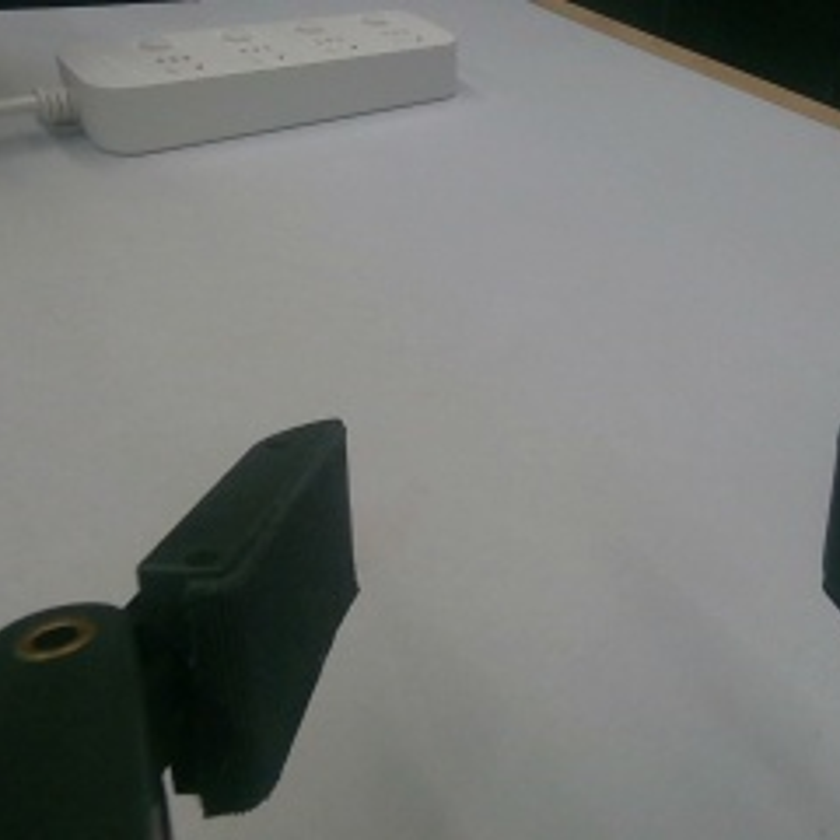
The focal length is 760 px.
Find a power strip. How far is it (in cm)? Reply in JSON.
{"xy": [180, 89], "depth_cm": 34.9}
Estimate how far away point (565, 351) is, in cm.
27.0
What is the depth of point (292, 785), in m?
0.150
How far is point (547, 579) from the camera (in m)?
0.195
